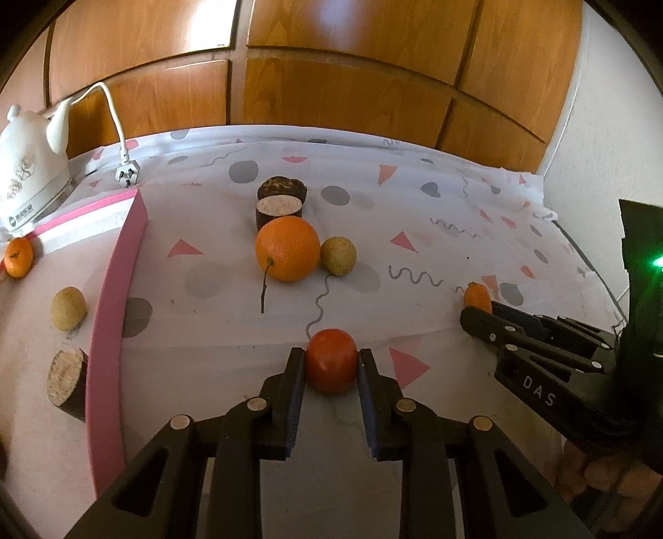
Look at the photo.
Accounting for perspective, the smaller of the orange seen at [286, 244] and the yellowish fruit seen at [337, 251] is the yellowish fruit.
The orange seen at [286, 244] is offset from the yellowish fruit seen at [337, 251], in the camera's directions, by 30 mm left, 1 mm up and 21 mm back.
